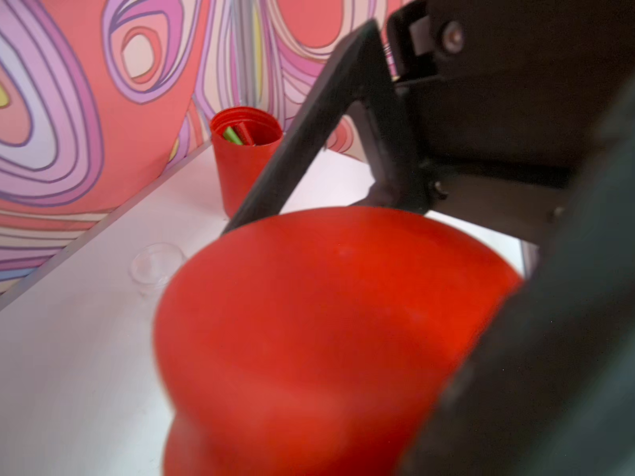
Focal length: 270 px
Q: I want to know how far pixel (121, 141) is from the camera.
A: Approx. 465 millimeters
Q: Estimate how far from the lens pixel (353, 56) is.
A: Approx. 82 millimeters
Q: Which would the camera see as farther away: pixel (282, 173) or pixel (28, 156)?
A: Pixel (28, 156)
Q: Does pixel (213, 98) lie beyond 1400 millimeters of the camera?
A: Nope
